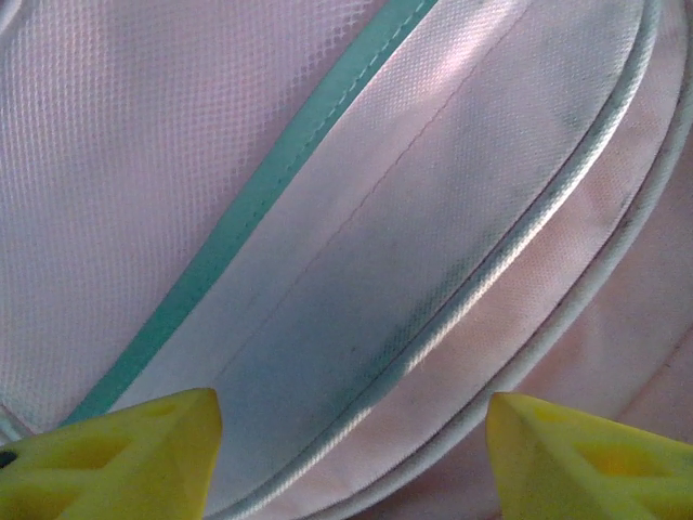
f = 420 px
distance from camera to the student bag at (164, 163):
4.1 in
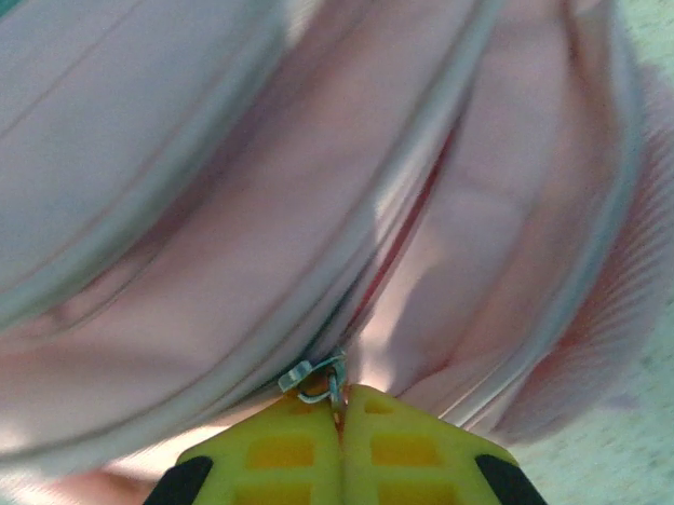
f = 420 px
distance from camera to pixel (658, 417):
6.5 in
